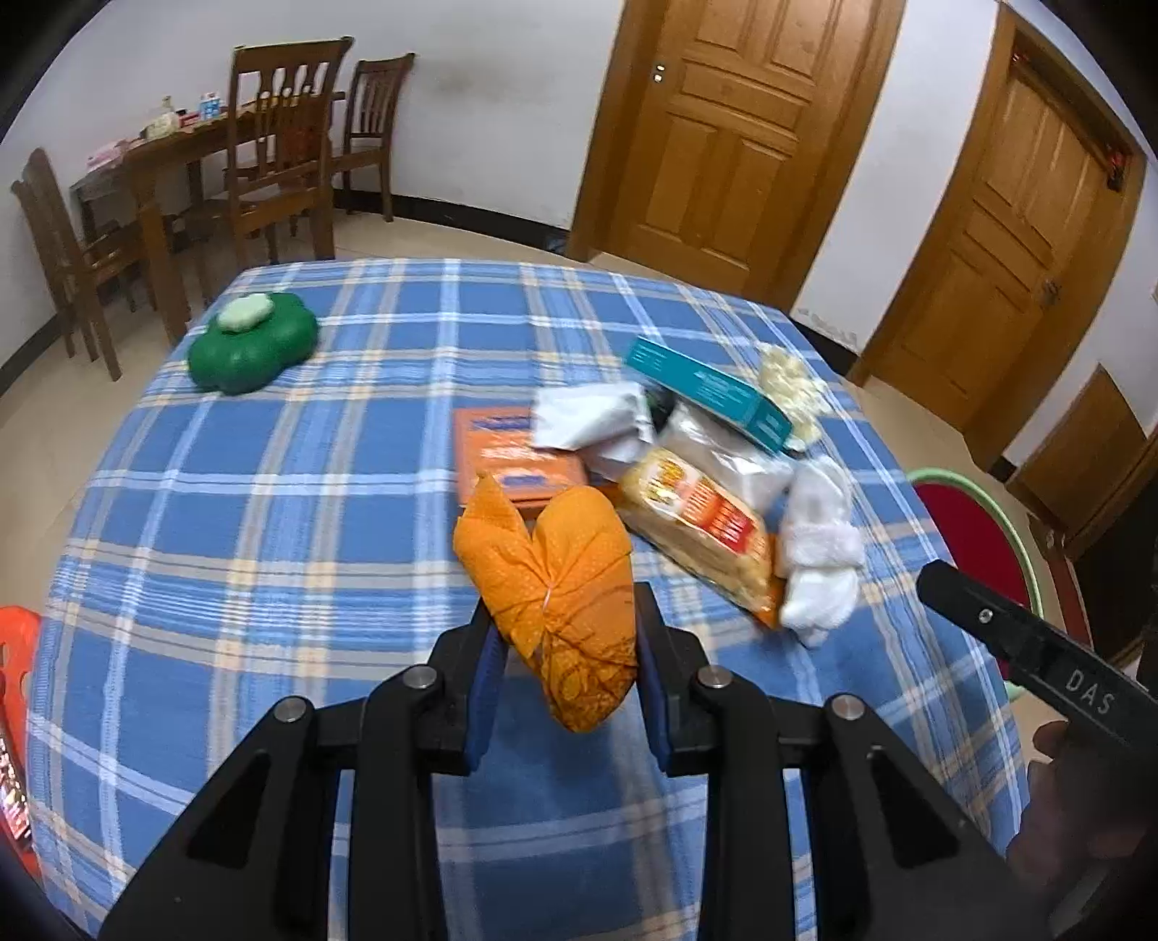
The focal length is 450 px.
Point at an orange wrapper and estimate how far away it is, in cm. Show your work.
Location: (557, 579)
Edges: (495, 625), (631, 549)
Size in the image = sqrt((631 - 495)^2 + (625 - 549)^2) = 156 px
Physical size: about 3.7 cm
Depth = focal length * physical size / size in the image = 450 * 3.7 / 156 = 10.7 cm
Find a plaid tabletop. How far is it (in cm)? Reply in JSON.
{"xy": [289, 507], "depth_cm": 17.4}
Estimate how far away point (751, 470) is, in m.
0.20
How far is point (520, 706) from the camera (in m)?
0.14
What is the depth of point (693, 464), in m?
0.22
